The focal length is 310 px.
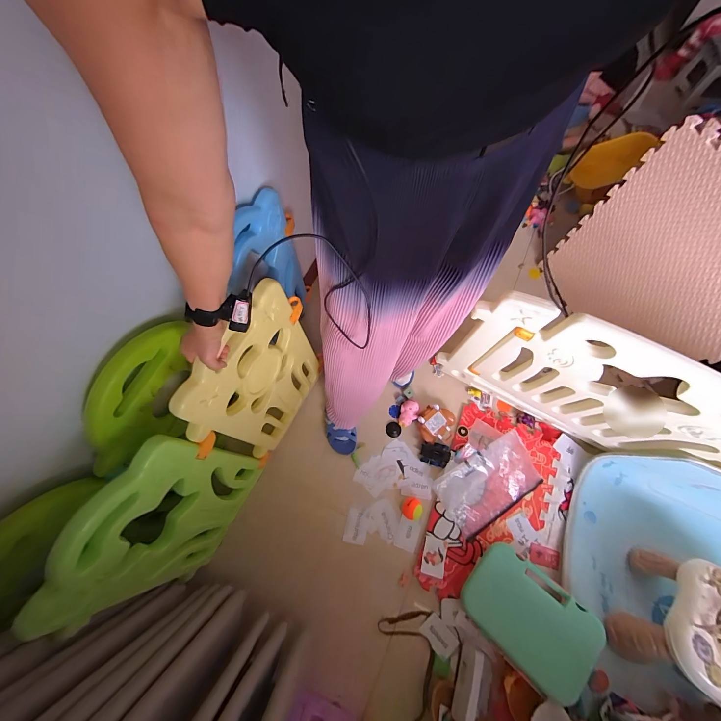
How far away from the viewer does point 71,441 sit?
1.914ft

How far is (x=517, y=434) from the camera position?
108.9cm

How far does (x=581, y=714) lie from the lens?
78.3cm

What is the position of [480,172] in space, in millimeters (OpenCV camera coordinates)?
(135, -211, 350)

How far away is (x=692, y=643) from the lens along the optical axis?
705 millimetres

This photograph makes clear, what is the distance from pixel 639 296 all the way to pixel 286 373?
1207 mm

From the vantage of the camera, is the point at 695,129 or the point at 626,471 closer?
the point at 695,129

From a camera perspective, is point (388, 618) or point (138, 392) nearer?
point (138, 392)

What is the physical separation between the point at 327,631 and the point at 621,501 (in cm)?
101.6

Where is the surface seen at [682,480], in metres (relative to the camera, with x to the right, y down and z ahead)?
(0.951, 0.354, 0.919)

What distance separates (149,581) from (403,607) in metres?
0.69

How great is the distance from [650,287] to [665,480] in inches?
24.32

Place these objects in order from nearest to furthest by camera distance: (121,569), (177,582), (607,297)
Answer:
(121,569) → (177,582) → (607,297)

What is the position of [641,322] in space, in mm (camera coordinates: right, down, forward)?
(961, -130, 1066)

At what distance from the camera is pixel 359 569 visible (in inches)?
38.43

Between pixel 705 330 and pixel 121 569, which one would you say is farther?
pixel 705 330

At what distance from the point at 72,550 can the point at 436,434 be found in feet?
3.06

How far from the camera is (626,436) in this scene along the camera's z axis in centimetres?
88.8

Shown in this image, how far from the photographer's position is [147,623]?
67.5 cm

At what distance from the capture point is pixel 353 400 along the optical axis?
102.9 cm

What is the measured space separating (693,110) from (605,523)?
216.5 cm

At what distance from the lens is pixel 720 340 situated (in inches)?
35.48

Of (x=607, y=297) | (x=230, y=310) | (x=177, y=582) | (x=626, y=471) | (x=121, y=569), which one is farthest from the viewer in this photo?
(x=607, y=297)
